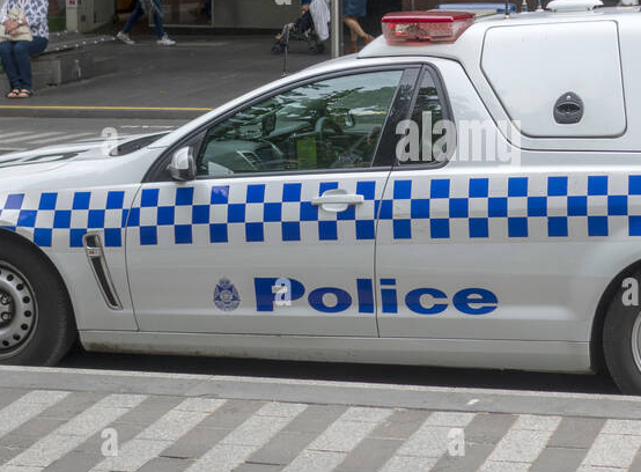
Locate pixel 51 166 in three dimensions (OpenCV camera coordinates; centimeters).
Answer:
(-126, -33, 780)

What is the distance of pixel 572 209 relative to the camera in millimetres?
6740

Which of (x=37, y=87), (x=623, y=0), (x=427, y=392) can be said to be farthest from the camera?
(x=37, y=87)

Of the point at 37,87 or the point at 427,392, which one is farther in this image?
the point at 37,87

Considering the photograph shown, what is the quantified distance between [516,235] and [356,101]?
986mm

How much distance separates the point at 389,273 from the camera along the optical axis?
7041 millimetres

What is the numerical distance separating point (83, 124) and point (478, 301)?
11.5 metres

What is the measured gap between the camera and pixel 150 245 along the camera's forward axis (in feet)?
24.2

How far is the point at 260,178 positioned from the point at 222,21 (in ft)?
67.5

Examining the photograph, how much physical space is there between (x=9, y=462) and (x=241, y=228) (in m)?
1.65

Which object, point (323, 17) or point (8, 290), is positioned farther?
point (323, 17)

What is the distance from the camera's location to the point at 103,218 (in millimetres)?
7445

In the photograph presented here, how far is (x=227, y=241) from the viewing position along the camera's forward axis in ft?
23.9

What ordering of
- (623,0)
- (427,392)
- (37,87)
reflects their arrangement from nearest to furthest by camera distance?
1. (427,392)
2. (623,0)
3. (37,87)

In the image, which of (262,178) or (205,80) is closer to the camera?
(262,178)

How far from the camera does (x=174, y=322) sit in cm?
744

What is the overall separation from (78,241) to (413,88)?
1681 millimetres

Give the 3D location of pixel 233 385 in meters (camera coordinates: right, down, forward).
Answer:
(-0.36, 0.63, 6.89)

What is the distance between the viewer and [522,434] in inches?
242

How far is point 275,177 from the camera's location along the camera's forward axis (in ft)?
23.8

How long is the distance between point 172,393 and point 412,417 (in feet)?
3.49

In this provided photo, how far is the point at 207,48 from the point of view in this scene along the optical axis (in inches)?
997

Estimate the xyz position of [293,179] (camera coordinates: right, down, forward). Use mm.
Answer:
(-118, -247, 7211)
